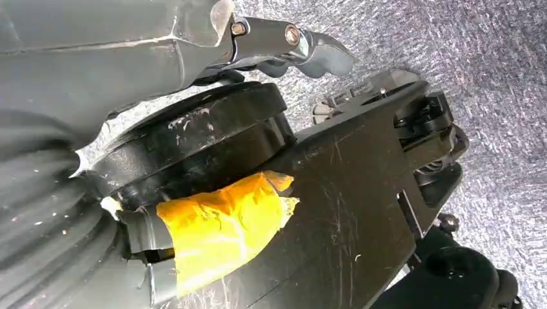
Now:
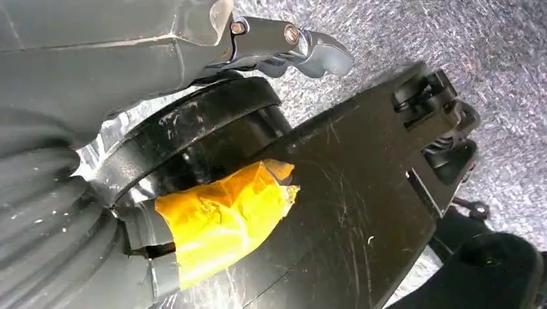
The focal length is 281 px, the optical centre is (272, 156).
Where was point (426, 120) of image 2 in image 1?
[422, 143]
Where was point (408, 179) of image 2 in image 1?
[398, 201]
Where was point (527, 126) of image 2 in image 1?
[503, 145]
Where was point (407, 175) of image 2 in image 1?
[398, 196]
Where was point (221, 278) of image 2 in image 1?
[217, 287]
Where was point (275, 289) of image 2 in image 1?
[266, 300]
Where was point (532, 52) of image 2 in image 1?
[521, 76]
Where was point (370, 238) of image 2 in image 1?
[357, 256]
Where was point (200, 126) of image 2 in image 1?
[210, 134]
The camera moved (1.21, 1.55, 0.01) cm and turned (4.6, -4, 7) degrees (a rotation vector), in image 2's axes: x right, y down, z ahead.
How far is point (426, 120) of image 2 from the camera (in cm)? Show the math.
Match in image 1: (422, 143)
Lens distortion: small
Corrected for the turn = (422, 143) rotated by (-4.6, 4, -7) degrees = (446, 145)
Parallax in y = 145 - 120 = 25 px
Pixels from centre = 145 - 156 = -11 px
Depth = (focal length × move down - pixels from centre × move ahead) / parallax = (281 × 1.55 - (-11) × 0.01) / 25 = (435.55 - (-0.11)) / 25 = 435.66 / 25 = 17.4 cm
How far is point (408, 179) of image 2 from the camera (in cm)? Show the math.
Match in image 1: (398, 201)
Lens distortion: small
Corrected for the turn = (398, 201) rotated by (-4.6, 4, -7) degrees = (431, 209)
Parallax in y = 209 - 179 = 30 px
Pixels from centre = 209 - 156 = 53 px
Depth = (focal length × move down - pixels from centre × move ahead) / parallax = (281 × 1.55 - 53 × 0.01) / 30 = (435.55 - 0.53) / 30 = 435.02 / 30 = 14.5 cm
